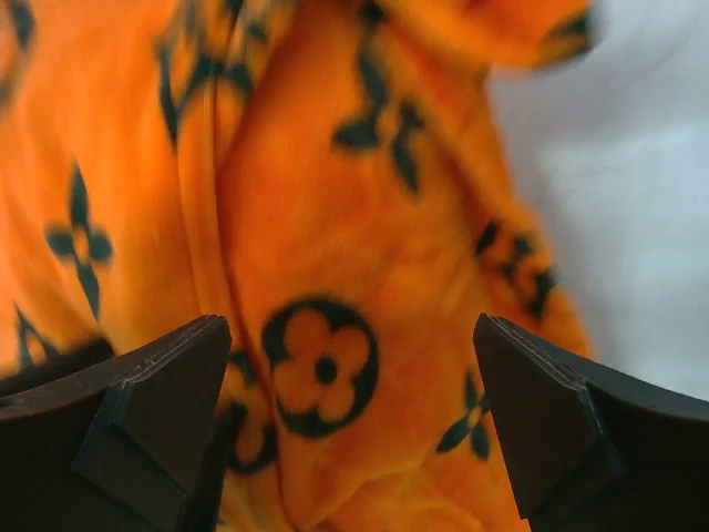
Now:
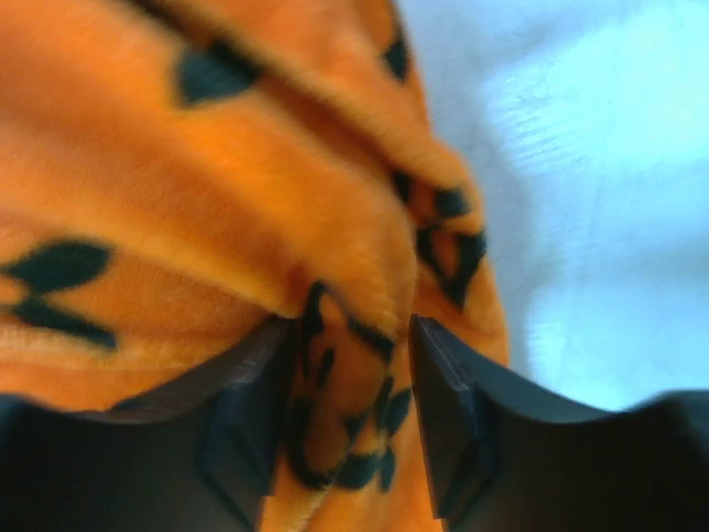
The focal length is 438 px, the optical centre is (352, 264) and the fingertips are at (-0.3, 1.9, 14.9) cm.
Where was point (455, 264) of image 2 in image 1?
[535, 291]
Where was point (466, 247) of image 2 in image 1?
[541, 279]
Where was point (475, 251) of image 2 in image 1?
[548, 281]
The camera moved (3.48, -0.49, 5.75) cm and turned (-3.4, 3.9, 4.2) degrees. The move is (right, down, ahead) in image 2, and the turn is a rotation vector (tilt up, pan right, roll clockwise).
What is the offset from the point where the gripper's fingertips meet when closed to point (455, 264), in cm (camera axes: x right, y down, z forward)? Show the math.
Match in image 1: (535, 291)
Lens distortion: small
Without the rotation = (535, 291) rotated by (3.4, -3.9, -4.2) degrees = (501, 253)
Parallax in x = 501 − 455 = 46 px
Pixels from centre = 501 − 352 = 149 px
Depth = (focal length × move right − pixels from centre × move ahead) / parallax = (438 × 3.48 − 149 × 5.75) / 46 = (1524.24 − 856.75) / 46 = 667.49 / 46 = 14.5 cm
Right of the camera = (x − centre x) × depth / focal length = (455 − 352) × 14.5 / 438 = 3.4 cm
Down from the camera = (y − centre y) × depth / focal length = (264 − 264) × 14.5 / 438 = 0.0 cm
From the fingertips = (right, down, depth) − fingertips = (3.4, 0.0, 14.5) − (-0.3, 1.9, 14.9) = (3.7, -1.9, -0.4) cm
Between the fingers? maybe
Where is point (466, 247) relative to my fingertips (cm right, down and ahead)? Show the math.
Match in image 1: (541, 279)
Lens distortion: small
Without the rotation = (541, 279) rotated by (3.4, -3.9, -4.2) degrees = (506, 241)
Parallax in x = 506 − 466 = 40 px
Pixels from centre = 506 − 352 = 154 px
Depth = (focal length × move right − pixels from centre × move ahead) / parallax = (438 × 3.48 − 154 × 5.75) / 40 = (1524.24 − 885.5) / 40 = 638.74 / 40 = 16.0 cm
Right of the camera = (x − centre x) × depth / focal length = (466 − 352) × 16.0 / 438 = 4.2 cm
Down from the camera = (y − centre y) × depth / focal length = (247 − 264) × 16.0 / 438 = -0.6 cm
From the fingertips = (right, down, depth) − fingertips = (4.2, -0.6, 16.0) − (-0.3, 1.9, 14.9) = (4.5, -2.5, 1.1) cm
Between the fingers? no
